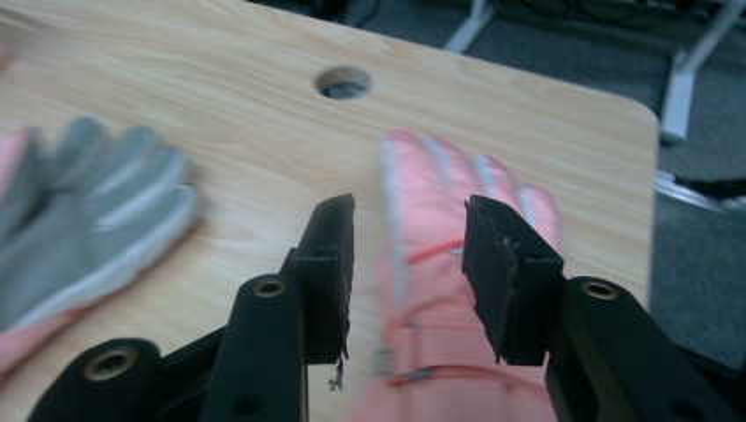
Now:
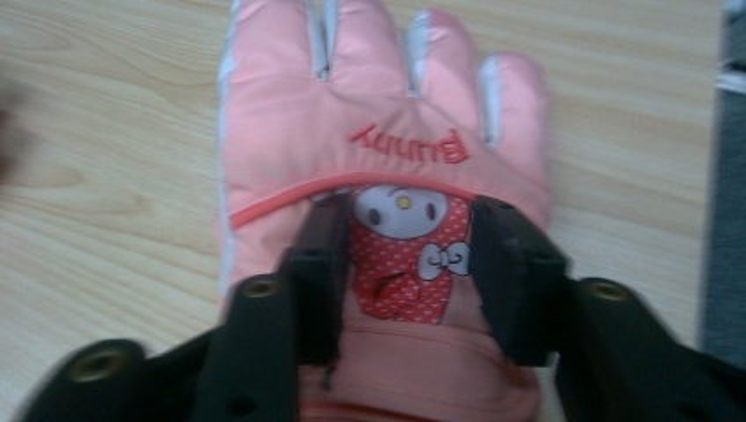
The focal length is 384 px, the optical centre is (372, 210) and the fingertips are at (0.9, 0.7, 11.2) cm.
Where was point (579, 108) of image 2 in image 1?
[575, 222]
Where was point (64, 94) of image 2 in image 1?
[230, 174]
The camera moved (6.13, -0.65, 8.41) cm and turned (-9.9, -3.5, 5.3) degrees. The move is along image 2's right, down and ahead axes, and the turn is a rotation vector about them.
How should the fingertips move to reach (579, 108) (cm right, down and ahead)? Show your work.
Same point in image 1: (575, 222)
Lens distortion: small
Without the rotation = (575, 222) rotated by (9.9, 3.5, -5.3) degrees = (606, 134)
Parallax in x = 606 - 579 = 27 px
Pixels from centre = 606 - 372 = 234 px
Depth = (focal length * move right - pixels from centre * move ahead) / parallax = (384 * 6.13 - 234 * 8.41) / 27 = (2353.92 - 1967.94) / 27 = 385.98 / 27 = 14.3 cm
Right of the camera = (x - centre x) * depth / focal length = (579 - 372) * 14.3 / 384 = 7.7 cm
Down from the camera = (y - centre y) * depth / focal length = (108 - 210) * 14.3 / 384 = -3.8 cm
From the fingertips = (right, down, depth) - fingertips = (7.7, -3.8, 14.3) - (0.9, 0.7, 11.2) = (6.8, -4.5, 3.1) cm
If I closed now, would that point be between the fingertips? no
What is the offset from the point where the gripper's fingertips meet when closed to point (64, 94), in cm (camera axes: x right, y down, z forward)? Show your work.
Same point in image 1: (230, 174)
Lens distortion: small
Without the rotation = (230, 174) rotated by (9.9, 3.5, -5.3) degrees = (247, 119)
Parallax in x = 247 - 64 = 183 px
Pixels from centre = 247 - 372 = -125 px
Depth = (focal length * move right - pixels from centre * move ahead) / parallax = (384 * 6.13 - (-125) * 8.41) / 183 = (2353.92 - (-1051.25)) / 183 = 3405.17 / 183 = 18.6 cm
Right of the camera ~ -15.1 cm
Down from the camera ~ -5.7 cm
From the fingertips = (right, down, depth) - fingertips = (-15.1, -5.7, 18.6) - (0.9, 0.7, 11.2) = (-16.0, -6.4, 7.4) cm
If I closed now, would that point be between the fingertips? no
